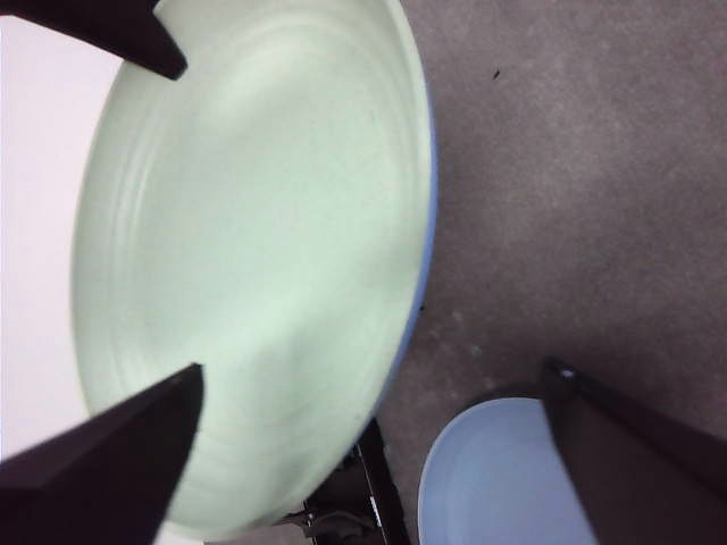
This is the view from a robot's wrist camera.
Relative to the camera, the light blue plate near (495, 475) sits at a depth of 0.33 m.
